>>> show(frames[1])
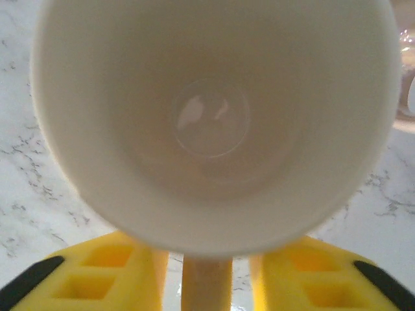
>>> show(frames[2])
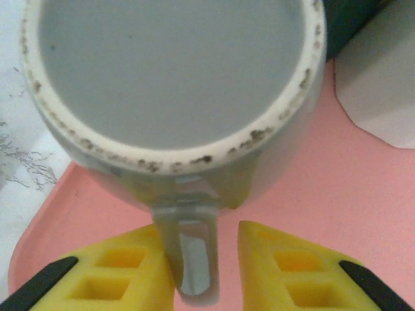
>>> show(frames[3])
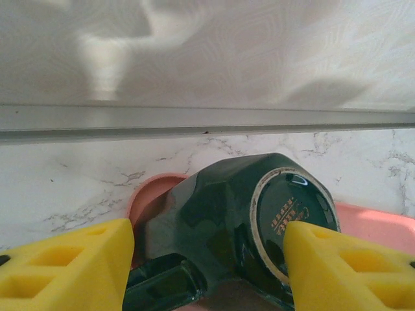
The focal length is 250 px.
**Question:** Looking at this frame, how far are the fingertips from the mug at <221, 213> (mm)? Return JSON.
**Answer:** {"estimate_mm": 9}

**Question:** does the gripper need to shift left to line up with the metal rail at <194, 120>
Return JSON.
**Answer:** {"estimate": true}

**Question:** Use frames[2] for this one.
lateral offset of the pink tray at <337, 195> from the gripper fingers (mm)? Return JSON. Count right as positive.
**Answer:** {"right_mm": 70}

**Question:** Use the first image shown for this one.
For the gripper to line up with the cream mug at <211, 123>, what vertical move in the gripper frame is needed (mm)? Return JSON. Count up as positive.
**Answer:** {"up_mm": 18}

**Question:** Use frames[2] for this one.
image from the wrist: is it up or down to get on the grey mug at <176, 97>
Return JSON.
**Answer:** {"estimate": "up"}

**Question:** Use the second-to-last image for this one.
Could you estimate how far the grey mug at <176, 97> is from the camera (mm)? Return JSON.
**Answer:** {"estimate_mm": 43}

